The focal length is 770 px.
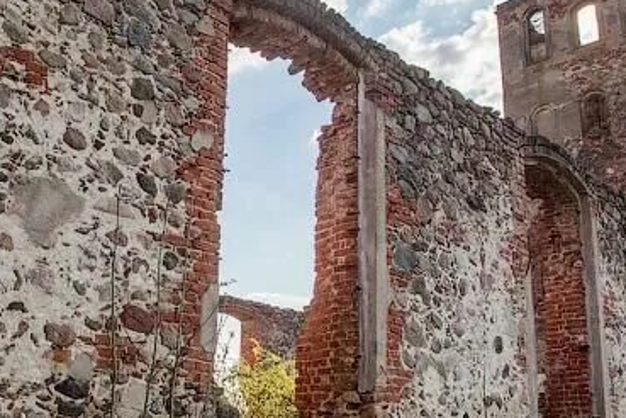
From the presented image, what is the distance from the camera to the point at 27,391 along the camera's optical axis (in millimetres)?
3900

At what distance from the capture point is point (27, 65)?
432cm

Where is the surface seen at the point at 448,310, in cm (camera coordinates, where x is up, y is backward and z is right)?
(-94, -739, 121)

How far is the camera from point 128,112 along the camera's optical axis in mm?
4822

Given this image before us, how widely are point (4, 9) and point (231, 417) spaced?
290 centimetres

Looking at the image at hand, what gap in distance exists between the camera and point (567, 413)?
32.9 ft

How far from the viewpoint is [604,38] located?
21.7 m

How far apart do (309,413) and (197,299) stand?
2225 mm

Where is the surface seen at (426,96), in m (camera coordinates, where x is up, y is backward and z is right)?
(1.12, -7.96, 1.08)

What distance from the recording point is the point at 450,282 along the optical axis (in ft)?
24.6

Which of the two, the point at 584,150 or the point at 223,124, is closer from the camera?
the point at 223,124

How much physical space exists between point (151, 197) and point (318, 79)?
291 centimetres

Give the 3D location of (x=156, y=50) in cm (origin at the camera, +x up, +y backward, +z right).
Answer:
(108, -514, -107)

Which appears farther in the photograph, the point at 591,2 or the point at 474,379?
the point at 591,2

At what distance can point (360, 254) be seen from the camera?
6.64m

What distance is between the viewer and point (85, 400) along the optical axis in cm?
415

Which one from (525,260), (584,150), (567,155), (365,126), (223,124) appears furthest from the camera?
(584,150)

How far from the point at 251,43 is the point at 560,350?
19.7 ft

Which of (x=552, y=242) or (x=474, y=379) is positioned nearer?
(x=474, y=379)

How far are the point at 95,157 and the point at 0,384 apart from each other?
148 centimetres

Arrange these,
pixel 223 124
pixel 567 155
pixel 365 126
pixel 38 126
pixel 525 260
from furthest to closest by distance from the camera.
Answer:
pixel 567 155, pixel 525 260, pixel 365 126, pixel 223 124, pixel 38 126

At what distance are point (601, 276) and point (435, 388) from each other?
4.51 m

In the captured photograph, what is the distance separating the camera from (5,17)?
14.1 ft
